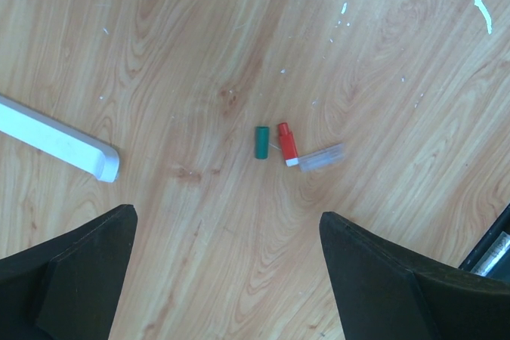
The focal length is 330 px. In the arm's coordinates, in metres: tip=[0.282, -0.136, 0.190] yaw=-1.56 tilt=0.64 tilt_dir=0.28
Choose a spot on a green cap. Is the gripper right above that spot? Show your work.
Green cap: at (262, 131)
Where the gripper would land: (263, 148)
Offset right in the picture ≈ -0.002 m
Offset up in the picture ≈ 0.016 m
Picture right, in the arm's axes = (cos(yaw), sin(yaw)) = (cos(-1.56), sin(-1.56)) = (0.011, -1.000)
Picture up, in the arm's axes = (-sin(yaw), cos(yaw)) = (1.000, 0.011)
Move = offset right × picture right + offset up × picture up = -0.002 × (0.011, -1.000) + 0.016 × (1.000, 0.011) = (0.016, 0.002) m
New position = tip + move = (0.282, -0.136) + (0.016, 0.002) = (0.298, -0.134) m
Length of the move = √(0.016² + 0.002²) = 0.016 m
Lined up (within 0.02 m)? 0.016 < 0.02, so yes
